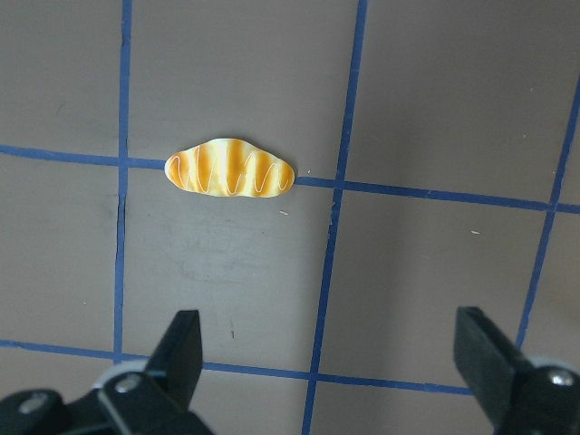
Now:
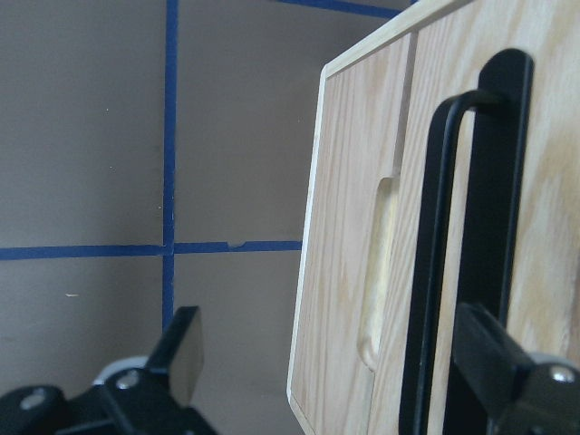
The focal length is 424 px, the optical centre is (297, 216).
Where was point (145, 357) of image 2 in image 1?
[514, 289]
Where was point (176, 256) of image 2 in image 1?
[557, 213]
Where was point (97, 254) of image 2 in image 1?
[499, 203]
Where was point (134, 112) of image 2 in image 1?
[552, 93]
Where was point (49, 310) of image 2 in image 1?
[457, 241]
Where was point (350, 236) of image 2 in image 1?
out of view
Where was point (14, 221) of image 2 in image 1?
[448, 171]
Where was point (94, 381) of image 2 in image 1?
[474, 300]
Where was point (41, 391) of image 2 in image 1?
on the gripper
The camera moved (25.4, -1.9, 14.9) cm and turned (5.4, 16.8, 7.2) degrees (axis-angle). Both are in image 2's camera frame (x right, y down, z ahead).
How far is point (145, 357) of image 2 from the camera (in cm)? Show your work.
Same point in image 1: (514, 289)
Lens distortion: small
With the camera's turn undone = (514, 289) rotated by (-5.4, -16.8, -7.2) degrees = (385, 303)
Parallax in x = 385 − 145 = 240 px
Pixels from centre = 385 − 297 = 88 px
Depth = (focal length × move right − pixels from centre × move ahead) / parallax = (424 × 25.4 − 88 × 14.9) / 240 = (10769.6 − 1311.2) / 240 = 9458.4 / 240 = 39.4 cm
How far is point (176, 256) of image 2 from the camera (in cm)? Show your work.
Same point in image 1: (557, 213)
Lens distortion: small
With the camera's turn undone = (557, 213) rotated by (-5.4, -16.8, -7.2) degrees = (409, 230)
Parallax in x = 409 − 176 = 233 px
Pixels from centre = 409 − 297 = 112 px
Depth = (focal length × move right − pixels from centre × move ahead) / parallax = (424 × 25.4 − 112 × 14.9) / 233 = (10769.6 − 1668.8) / 233 = 9100.8 / 233 = 39.1 cm
